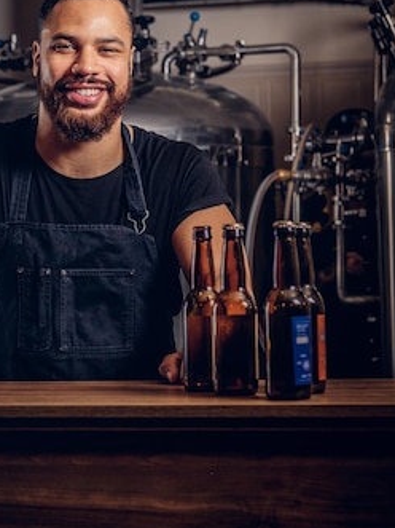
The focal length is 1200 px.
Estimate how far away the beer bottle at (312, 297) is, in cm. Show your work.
Endpoints: (306, 223), (323, 392)
Actual size ≈ 27.2 cm
Apparent size = √((323 − 306)² + (392 − 223)²) = 170 px
Depth = focal length × actual size ÷ apparent size = 1200 × 27.2 ÷ 170 = 192.0 cm
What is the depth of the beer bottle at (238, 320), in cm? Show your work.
Endpoints: (236, 224), (235, 395)
Actual size ≈ 27.8 cm
Apparent size = √((236 − 235)² + (395 − 224)²) = 171 px
Depth = focal length × actual size ÷ apparent size = 1200 × 27.8 ÷ 171 = 195.1 cm
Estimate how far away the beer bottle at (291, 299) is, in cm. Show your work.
Endpoints: (289, 221), (288, 399)
Actual size ≈ 27.8 cm
Apparent size = √((289 − 288)² + (399 − 221)²) = 178 px
Depth = focal length × actual size ÷ apparent size = 1200 × 27.8 ÷ 178 = 187.4 cm
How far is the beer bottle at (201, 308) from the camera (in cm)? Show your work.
Endpoints: (203, 225), (196, 392)
Actual size ≈ 28.1 cm
Apparent size = √((203 − 196)² + (392 − 225)²) = 167 px
Depth = focal length × actual size ÷ apparent size = 1200 × 28.1 ÷ 167 = 201.9 cm
